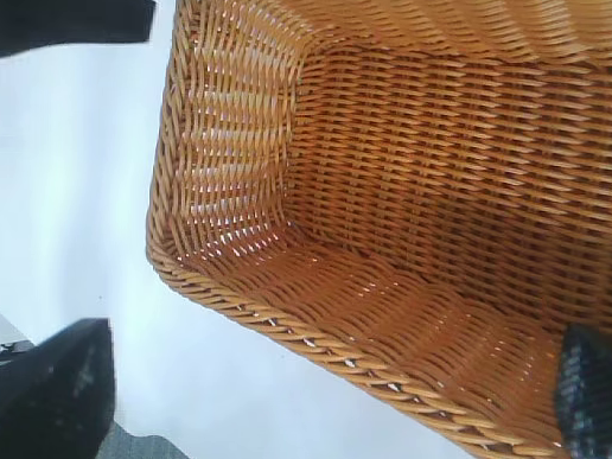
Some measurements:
Report the depth value at the spot at pixel (x=279, y=53).
Answer:
37.0 cm
From this vantage point, how far off is the spot at pixel (x=567, y=186)?
Answer:
27.9 cm
Which would the camera see as farther away: the spot at pixel (x=192, y=221) or the spot at pixel (x=67, y=220)?
Answer:
the spot at pixel (x=67, y=220)
Checking: how far is the spot at pixel (x=495, y=55) from my camera right now?
Answer:
29.8 cm
does the camera sit more than 70 cm from the spot at pixel (x=278, y=144)
Answer:
no
the depth at the spot at pixel (x=339, y=274)?
Answer:
34.1 cm
